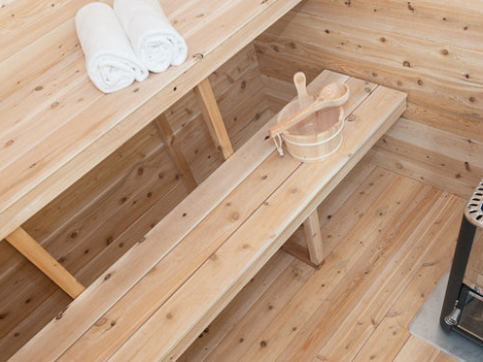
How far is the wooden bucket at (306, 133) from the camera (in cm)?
175.4
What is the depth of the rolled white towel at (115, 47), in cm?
146.5
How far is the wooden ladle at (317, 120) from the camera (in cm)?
172.3
